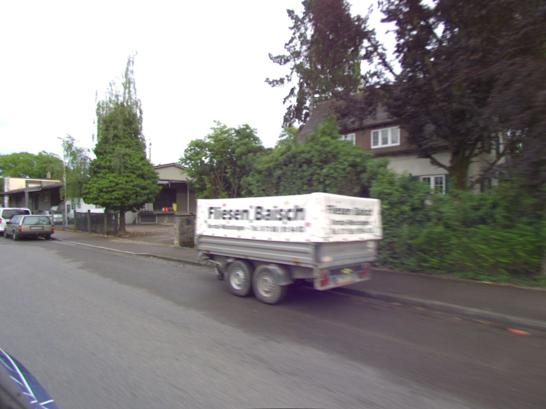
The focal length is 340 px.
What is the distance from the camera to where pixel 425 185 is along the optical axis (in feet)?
27.0

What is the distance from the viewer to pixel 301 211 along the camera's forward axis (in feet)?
16.7

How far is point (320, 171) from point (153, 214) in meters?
31.7

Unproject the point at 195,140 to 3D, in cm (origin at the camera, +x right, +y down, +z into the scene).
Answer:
(-342, -278, 1536)

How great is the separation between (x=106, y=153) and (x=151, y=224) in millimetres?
18846

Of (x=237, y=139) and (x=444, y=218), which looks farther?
(x=237, y=139)

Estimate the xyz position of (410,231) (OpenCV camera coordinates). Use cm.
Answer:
(320, 61, 775)

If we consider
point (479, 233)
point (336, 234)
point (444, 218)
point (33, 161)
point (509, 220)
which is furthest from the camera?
point (33, 161)

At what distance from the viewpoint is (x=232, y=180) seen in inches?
570

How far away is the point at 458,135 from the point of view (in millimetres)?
11634

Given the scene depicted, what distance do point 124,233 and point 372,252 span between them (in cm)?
1909

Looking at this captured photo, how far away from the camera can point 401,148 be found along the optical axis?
17.3 m

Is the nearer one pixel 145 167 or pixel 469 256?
pixel 469 256

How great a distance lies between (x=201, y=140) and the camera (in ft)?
50.4

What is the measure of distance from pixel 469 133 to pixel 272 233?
32.6 ft

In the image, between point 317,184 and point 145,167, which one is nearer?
point 317,184

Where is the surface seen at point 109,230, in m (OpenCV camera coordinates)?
(-9.92, 1.55, 21.18)

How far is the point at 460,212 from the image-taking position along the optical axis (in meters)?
7.23

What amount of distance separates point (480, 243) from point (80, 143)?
20714mm

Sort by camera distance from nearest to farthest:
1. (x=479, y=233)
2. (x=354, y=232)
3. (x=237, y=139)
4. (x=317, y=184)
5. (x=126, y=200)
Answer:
1. (x=354, y=232)
2. (x=479, y=233)
3. (x=317, y=184)
4. (x=237, y=139)
5. (x=126, y=200)

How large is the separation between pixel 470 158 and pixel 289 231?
1019 cm

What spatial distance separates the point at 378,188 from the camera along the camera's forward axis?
8.30 m

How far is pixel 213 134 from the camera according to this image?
1512cm
